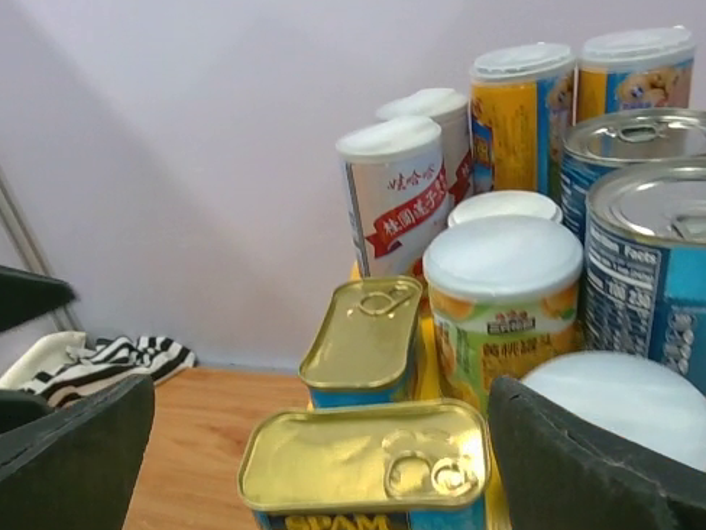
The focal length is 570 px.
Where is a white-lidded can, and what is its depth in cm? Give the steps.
Location: (394, 160)
Edge pixels: (349, 205), (447, 193)
Size in pixels = √((447 - 349)² + (205 - 193)²) = 99 px
Real size ≈ 6.1 cm
Depth = focal length × real size / size in pixels = 570 × 6.1 / 99 = 35.1 cm
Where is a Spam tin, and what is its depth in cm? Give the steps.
Location: (355, 490)
Edge pixels: (239, 487), (483, 487)
Size in pixels = 483 - 239 = 244 px
Real size ≈ 9.5 cm
Depth = focal length × real size / size in pixels = 570 × 9.5 / 244 = 22.2 cm
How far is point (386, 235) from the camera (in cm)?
35.3
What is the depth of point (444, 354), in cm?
29.3
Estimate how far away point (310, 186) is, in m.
0.768
